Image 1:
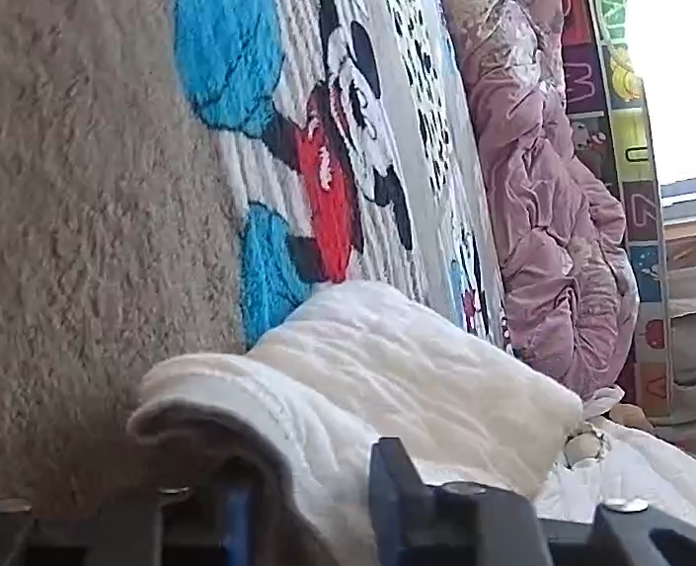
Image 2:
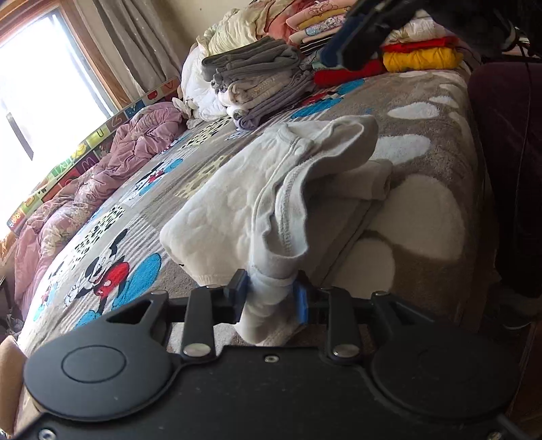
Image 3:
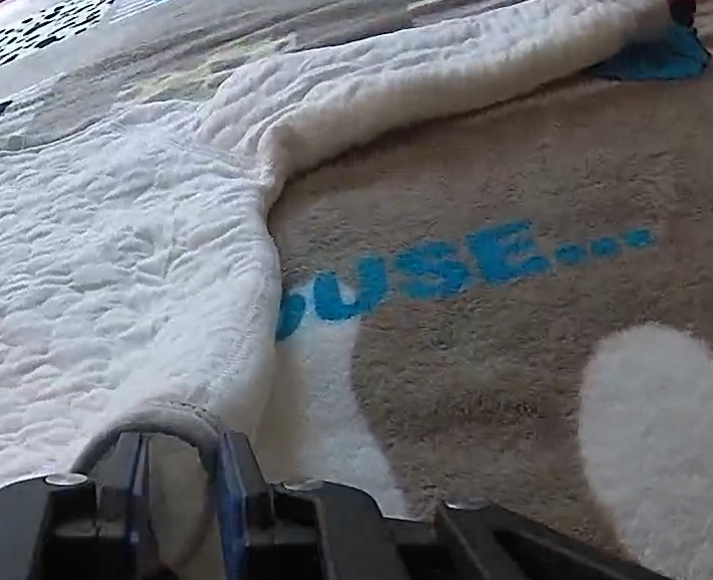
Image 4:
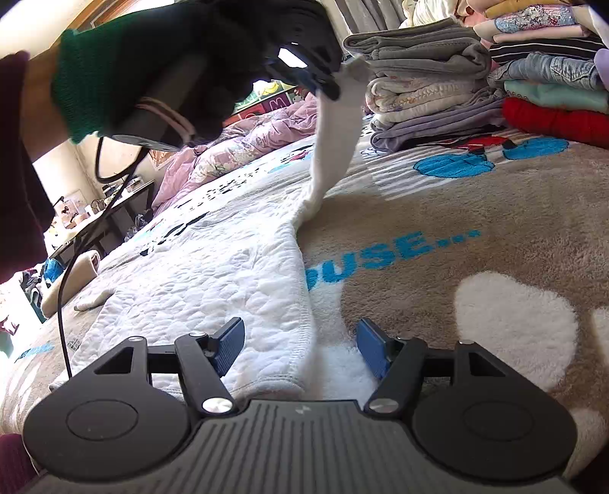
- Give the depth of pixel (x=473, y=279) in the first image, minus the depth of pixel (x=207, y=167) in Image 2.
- 42.5 centimeters
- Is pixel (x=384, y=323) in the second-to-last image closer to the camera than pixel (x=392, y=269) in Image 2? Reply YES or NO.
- NO
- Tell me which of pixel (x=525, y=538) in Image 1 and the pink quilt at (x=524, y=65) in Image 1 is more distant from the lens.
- the pink quilt at (x=524, y=65) in Image 1
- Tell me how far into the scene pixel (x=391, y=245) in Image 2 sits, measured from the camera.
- about 17.6 centimeters
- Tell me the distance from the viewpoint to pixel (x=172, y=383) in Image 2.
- about 4.7 centimeters
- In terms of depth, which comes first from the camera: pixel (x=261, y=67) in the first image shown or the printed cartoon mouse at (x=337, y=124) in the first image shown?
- pixel (x=261, y=67) in the first image shown
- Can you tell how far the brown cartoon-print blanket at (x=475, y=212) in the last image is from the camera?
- about 18.7 centimeters
